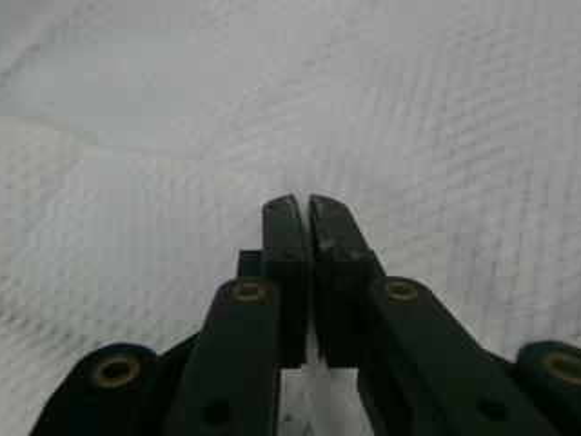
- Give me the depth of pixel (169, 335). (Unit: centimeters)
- 12.1 centimeters
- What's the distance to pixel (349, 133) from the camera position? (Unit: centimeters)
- 15.9 centimeters
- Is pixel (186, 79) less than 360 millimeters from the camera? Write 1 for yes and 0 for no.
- 1
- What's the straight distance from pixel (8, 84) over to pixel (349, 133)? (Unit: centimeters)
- 18.8 centimeters
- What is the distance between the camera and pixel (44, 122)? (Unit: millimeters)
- 194 millimeters
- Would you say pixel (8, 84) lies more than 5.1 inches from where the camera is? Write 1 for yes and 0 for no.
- 1
